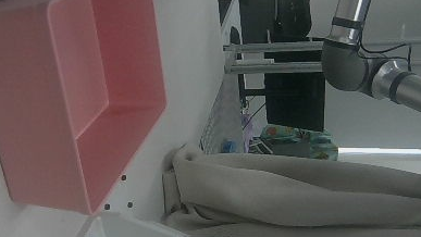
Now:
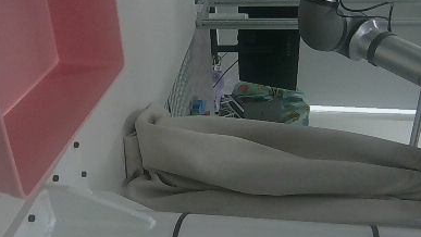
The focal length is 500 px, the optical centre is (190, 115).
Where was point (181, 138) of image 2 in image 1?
[215, 173]
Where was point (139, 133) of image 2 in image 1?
[177, 169]
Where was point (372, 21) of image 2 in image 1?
[392, 61]
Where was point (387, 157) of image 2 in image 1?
[413, 188]
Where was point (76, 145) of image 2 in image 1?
[124, 178]
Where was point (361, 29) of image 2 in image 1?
[382, 70]
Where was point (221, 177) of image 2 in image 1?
[254, 210]
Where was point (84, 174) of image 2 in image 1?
[130, 205]
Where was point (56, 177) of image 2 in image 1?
[107, 206]
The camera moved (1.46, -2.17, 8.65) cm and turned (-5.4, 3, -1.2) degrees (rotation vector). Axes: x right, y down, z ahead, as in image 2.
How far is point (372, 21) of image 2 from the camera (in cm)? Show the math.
In image 1: (392, 61)
Lens distortion: small
With the camera's turn undone = (392, 61) rotated by (5.4, -3, 1.2) degrees = (366, 18)
Disparity in x = 366 - 372 = -6 px, too small to triangulate
Depth ~ 127.8 cm
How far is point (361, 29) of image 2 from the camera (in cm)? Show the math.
In image 1: (382, 70)
Lens distortion: small
With the camera's turn undone = (382, 70) rotated by (5.4, -3, 1.2) degrees = (356, 27)
Disparity in x = 356 - 361 = -5 px, too small to triangulate
Depth ~ 127.2 cm
